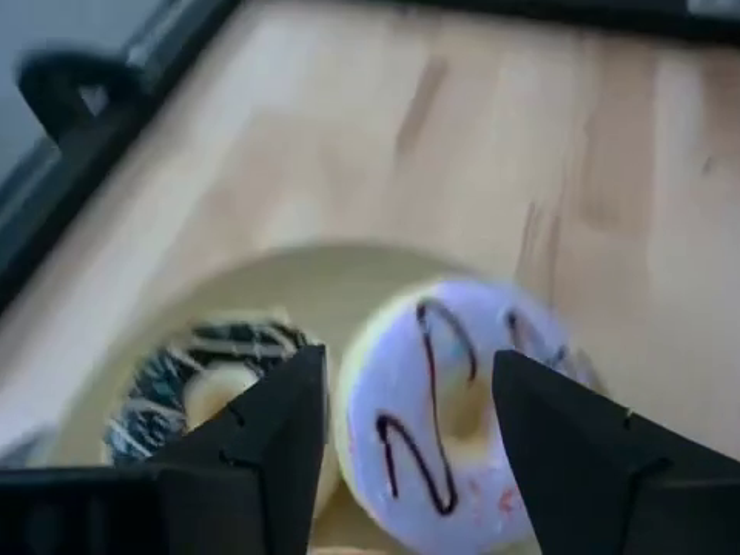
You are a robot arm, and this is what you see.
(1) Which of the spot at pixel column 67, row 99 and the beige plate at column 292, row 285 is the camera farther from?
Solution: The spot at pixel column 67, row 99, by depth.
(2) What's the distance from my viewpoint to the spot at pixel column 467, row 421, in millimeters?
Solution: Depth: 149mm.
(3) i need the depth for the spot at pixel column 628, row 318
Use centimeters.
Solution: That's 20.8cm.
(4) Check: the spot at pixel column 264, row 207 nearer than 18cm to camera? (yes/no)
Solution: No
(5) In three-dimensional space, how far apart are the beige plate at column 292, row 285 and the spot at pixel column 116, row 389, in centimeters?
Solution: My estimate is 7.1cm.
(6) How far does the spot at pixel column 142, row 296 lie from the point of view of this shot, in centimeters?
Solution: Approximately 22.9cm.
